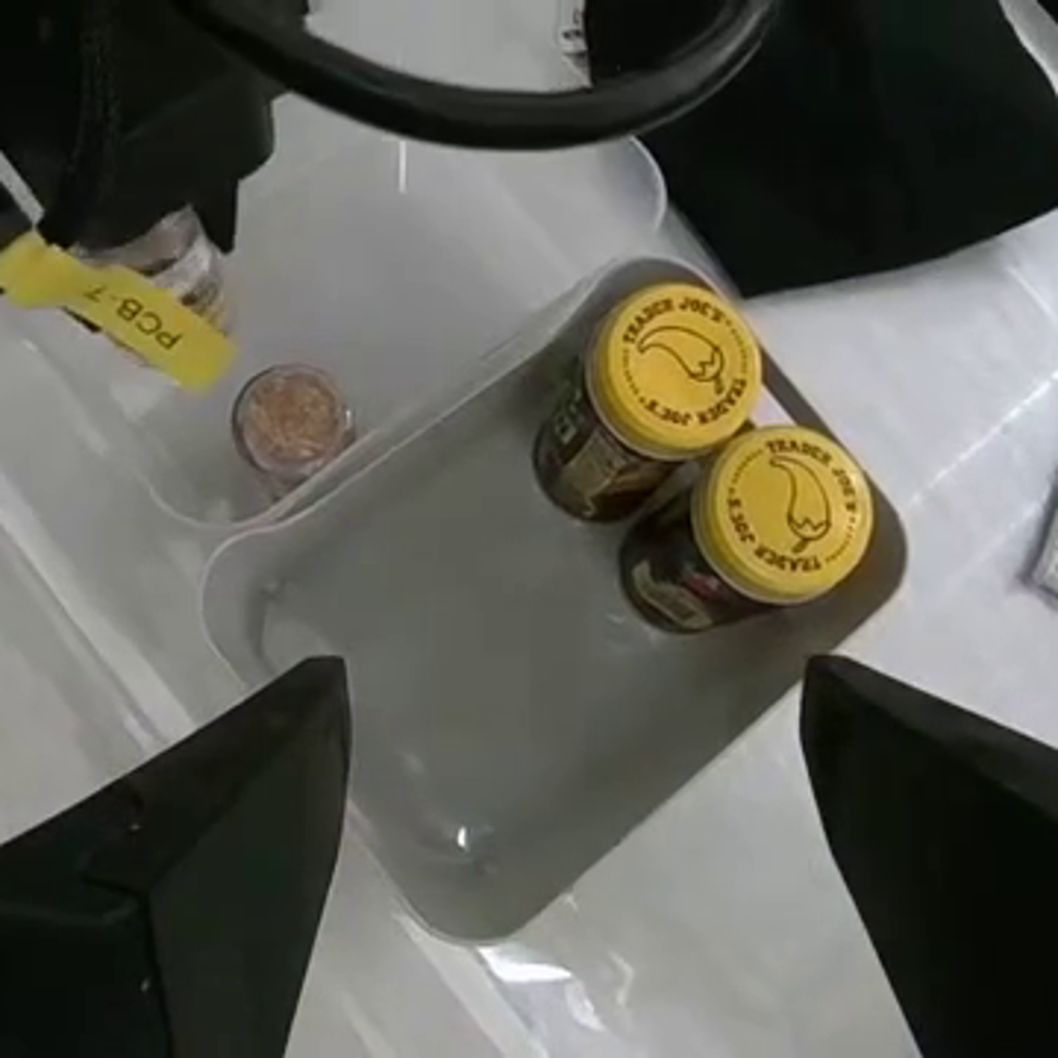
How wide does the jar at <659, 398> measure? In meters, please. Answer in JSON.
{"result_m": 0.043}
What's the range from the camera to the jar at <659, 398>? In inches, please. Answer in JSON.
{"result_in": 10.5}
